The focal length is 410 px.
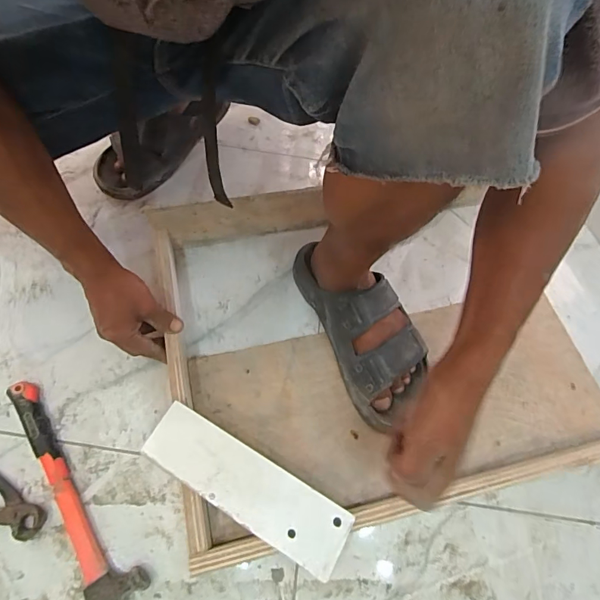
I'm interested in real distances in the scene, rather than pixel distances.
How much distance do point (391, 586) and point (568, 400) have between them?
1.025ft

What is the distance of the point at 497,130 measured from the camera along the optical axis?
0.189 metres

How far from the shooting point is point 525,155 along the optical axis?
0.190 m

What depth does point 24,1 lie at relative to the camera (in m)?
0.348

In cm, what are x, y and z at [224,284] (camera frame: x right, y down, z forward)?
(-11.0, -2.3, 58.6)

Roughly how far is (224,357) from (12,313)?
288mm

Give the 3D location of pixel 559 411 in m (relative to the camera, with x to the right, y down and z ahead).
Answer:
(0.323, 0.138, 0.544)

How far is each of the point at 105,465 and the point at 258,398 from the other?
18.6cm

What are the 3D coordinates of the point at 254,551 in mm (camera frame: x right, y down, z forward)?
(-45, 238, 410)

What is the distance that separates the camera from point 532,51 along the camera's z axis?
0.165 meters

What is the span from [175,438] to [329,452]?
178mm

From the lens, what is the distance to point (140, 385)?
20.29 inches

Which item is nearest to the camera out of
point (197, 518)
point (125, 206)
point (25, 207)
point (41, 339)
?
point (25, 207)

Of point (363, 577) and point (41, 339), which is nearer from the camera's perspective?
point (363, 577)

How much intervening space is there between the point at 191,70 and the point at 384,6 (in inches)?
10.74

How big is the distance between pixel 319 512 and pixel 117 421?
0.836ft

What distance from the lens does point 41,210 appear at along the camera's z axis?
14.22 inches

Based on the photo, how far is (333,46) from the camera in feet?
0.648

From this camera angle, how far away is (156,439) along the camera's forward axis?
0.419 m

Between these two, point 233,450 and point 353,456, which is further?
point 353,456

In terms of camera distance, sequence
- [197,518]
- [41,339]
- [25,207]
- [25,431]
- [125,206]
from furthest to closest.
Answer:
[125,206] > [41,339] > [25,431] > [197,518] > [25,207]

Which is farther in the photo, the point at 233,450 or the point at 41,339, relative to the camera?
the point at 41,339

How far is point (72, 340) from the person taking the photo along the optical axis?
0.529 metres
